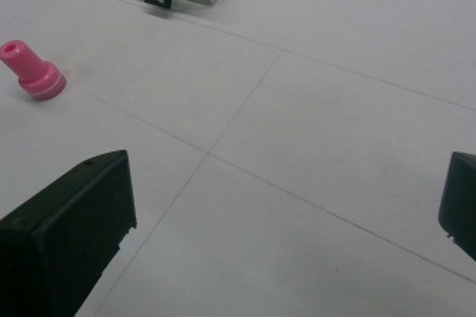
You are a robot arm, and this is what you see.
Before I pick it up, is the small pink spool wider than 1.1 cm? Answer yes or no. yes
